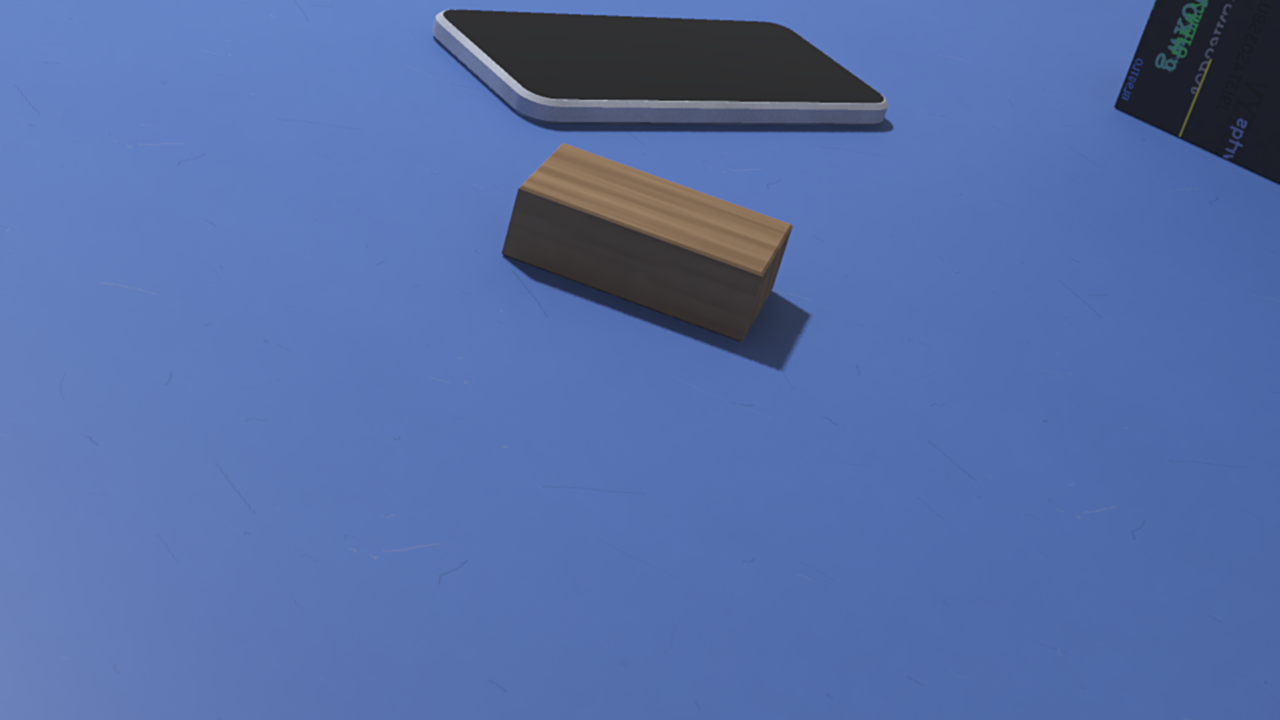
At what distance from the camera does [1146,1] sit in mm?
983

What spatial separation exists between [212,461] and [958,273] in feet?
0.888

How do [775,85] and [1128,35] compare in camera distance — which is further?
[1128,35]

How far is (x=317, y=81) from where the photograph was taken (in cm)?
64.8

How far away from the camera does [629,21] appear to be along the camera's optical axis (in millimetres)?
744

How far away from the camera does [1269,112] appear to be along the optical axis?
79.6 centimetres

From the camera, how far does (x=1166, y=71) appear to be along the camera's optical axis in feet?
2.670

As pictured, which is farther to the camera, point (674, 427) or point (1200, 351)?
point (1200, 351)

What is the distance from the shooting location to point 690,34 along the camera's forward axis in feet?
2.458

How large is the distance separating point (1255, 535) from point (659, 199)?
6.94 inches

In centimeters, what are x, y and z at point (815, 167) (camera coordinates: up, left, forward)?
(6.1, -5.6, 69.3)

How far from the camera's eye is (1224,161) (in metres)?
0.808

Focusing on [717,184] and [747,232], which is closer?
[747,232]

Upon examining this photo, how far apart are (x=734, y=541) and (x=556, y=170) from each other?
0.143m

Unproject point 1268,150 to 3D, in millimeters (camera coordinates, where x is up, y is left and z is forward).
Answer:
(77, -230, 799)

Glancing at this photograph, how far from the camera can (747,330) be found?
0.572 meters

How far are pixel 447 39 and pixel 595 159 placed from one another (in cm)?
12.1
